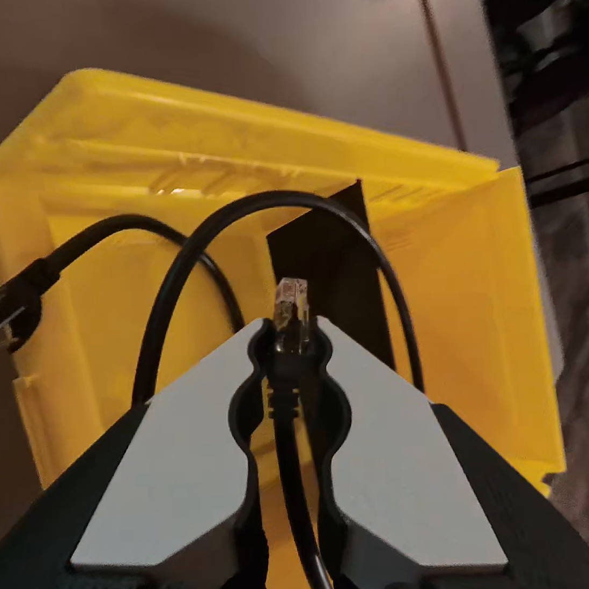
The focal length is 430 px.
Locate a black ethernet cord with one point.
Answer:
[279, 201]

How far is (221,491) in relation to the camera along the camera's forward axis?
71 millimetres

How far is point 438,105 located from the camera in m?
0.478

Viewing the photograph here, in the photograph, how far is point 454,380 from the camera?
335 millimetres

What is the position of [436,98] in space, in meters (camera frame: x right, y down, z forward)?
(0.144, -0.189, 0.477)

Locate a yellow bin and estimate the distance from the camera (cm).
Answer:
[474,318], 32.2 cm

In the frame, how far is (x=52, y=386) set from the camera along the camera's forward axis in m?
0.136

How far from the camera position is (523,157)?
2671 mm

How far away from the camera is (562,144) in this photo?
3.270 m

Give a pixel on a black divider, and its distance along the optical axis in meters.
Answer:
(335,263), 0.235 meters

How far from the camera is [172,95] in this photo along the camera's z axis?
4.93 inches

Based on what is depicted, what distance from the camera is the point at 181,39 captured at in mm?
264
